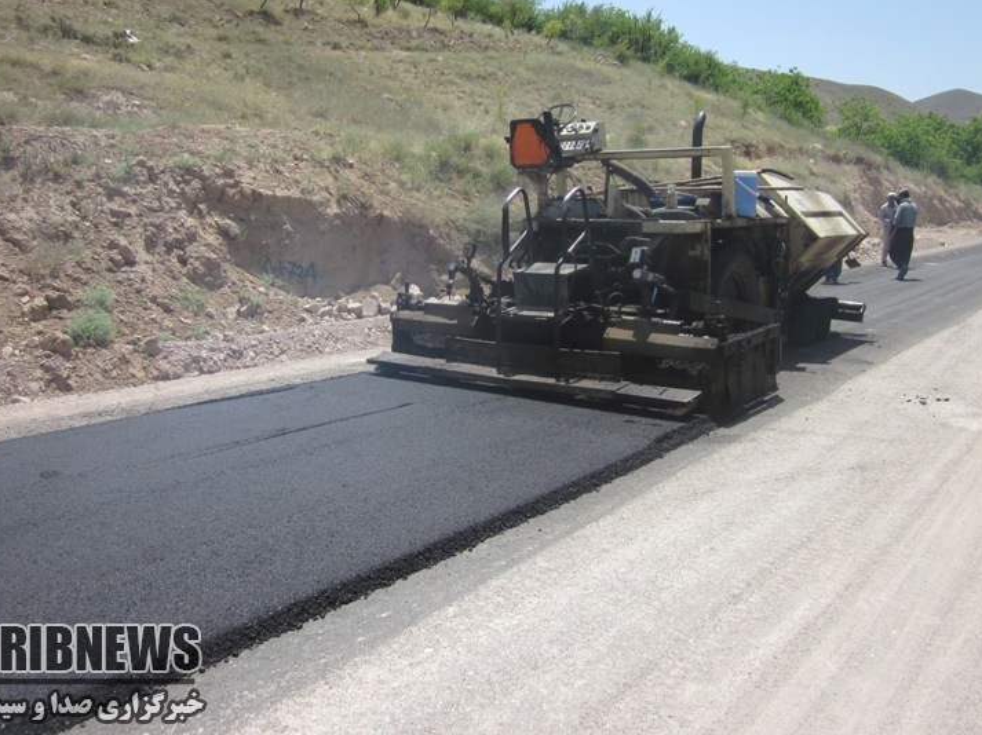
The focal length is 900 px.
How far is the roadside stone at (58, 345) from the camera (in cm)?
897.7
